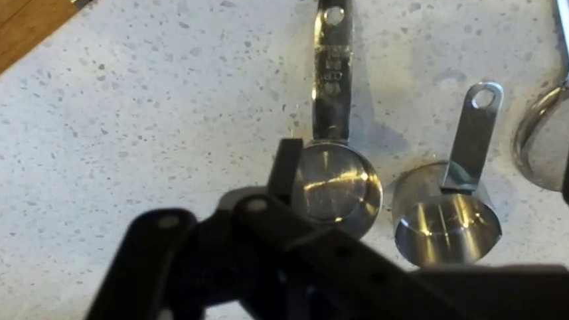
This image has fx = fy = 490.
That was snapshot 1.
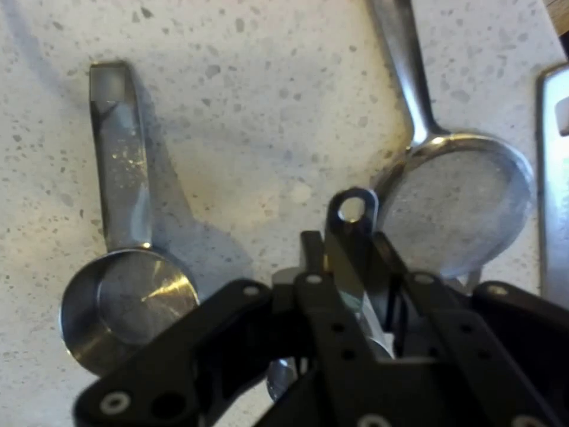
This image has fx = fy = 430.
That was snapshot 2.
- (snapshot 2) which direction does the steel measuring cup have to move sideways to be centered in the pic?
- Right.
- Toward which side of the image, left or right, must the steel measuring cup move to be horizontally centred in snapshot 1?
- Left.
